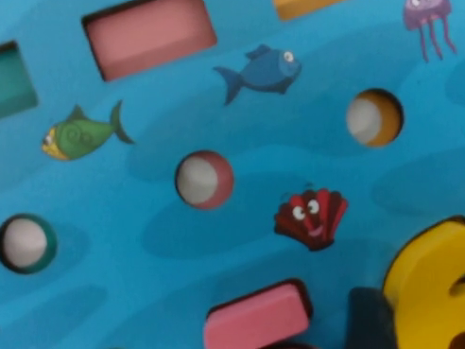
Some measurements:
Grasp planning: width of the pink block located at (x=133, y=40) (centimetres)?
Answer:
1.2 centimetres.
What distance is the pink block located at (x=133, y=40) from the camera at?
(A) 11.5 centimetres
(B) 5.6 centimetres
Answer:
A
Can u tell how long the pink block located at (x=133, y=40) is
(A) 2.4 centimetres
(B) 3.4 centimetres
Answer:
A
